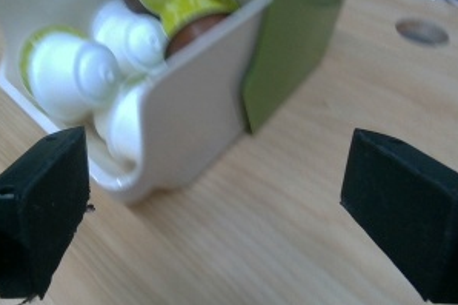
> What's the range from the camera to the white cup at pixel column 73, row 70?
18.1 centimetres
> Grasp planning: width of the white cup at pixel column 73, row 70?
5.1 centimetres
